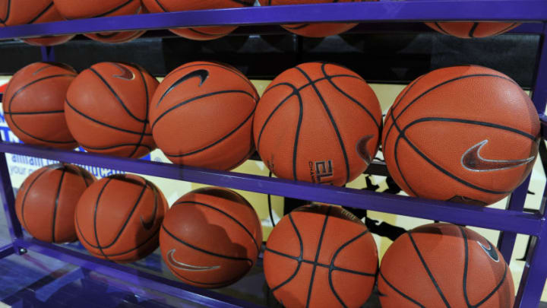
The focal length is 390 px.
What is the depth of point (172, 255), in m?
0.821
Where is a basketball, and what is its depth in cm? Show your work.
Location: (461, 135)
Opposite edges: (382, 144), (539, 126)
Size in pixels = √((539 − 382)² + (144 − 126)²) = 158 px
Actual size ≈ 24.0 cm
Depth = focal length × actual size ÷ size in pixels = 390 × 24.0 ÷ 158 = 59.2 cm
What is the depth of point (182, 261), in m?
0.813
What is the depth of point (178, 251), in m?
0.811
